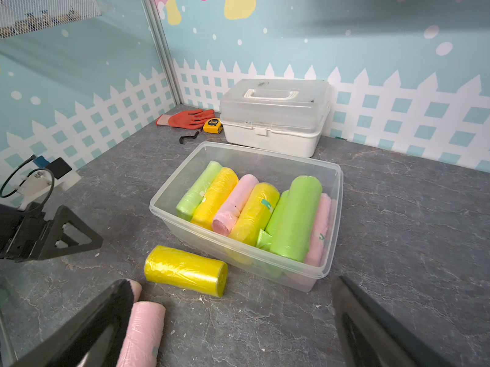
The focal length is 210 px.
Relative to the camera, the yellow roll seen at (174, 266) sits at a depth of 32.3cm.
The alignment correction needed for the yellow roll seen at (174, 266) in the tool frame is 9.0cm left and 17.3cm down.
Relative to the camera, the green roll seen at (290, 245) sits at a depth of 27.5cm.
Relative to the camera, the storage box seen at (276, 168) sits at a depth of 43.1cm.
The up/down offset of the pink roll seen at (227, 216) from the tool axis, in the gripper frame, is 12.9cm down.
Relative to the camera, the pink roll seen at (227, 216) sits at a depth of 36.1cm.
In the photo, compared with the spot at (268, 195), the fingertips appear lower.
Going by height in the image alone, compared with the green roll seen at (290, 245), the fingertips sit lower.
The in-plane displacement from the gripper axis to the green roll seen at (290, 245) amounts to 7.9cm right and 11.0cm down.
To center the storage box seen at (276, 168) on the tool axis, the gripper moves 9.3cm right and 8.9cm down.
